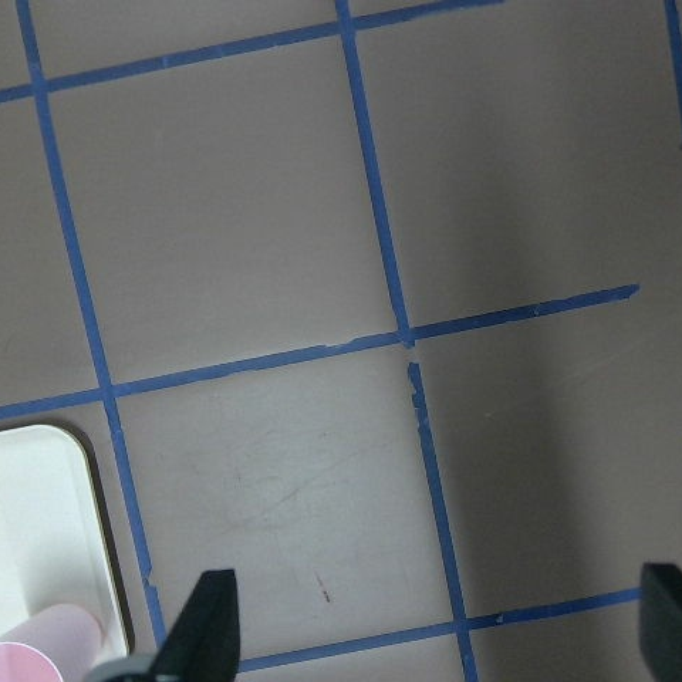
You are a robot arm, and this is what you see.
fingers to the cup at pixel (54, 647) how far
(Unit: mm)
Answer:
About 421 millimeters straight-line.
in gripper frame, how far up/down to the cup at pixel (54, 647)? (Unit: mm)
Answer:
You'd move 190 millimeters down.
